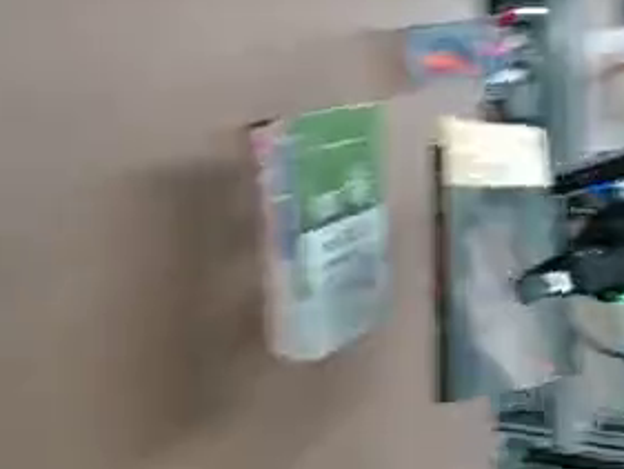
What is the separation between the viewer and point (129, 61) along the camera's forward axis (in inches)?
25.79

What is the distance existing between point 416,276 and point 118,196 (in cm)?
59.8

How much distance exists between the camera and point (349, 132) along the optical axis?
888 mm

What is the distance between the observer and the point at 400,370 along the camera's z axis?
1131mm

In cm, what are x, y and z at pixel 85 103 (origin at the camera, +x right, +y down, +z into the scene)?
(-16.5, -9.5, 61.4)

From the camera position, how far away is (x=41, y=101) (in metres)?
0.58

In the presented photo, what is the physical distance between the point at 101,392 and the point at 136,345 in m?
0.05

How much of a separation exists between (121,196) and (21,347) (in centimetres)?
14.5

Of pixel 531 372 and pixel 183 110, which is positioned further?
pixel 531 372

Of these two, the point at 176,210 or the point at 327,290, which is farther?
the point at 327,290

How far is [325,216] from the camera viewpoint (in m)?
0.85

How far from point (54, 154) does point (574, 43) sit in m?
1.56

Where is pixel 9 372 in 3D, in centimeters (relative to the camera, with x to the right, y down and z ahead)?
(-20.2, 9.3, 55.7)

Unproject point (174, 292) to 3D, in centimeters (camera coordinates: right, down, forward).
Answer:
(-11.6, 4.8, 71.2)

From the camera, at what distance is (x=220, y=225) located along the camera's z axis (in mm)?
772

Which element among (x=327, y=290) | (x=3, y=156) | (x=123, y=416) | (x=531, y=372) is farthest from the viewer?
(x=327, y=290)

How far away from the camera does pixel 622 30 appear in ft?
7.68

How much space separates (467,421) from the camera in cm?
137.4

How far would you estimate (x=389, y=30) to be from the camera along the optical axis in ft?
3.52

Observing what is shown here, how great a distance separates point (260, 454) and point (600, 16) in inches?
64.16

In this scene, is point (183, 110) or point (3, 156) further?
point (183, 110)

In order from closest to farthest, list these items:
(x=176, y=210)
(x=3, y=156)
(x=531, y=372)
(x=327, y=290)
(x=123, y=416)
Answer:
1. (x=3, y=156)
2. (x=123, y=416)
3. (x=176, y=210)
4. (x=531, y=372)
5. (x=327, y=290)

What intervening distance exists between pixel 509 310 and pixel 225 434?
0.28m
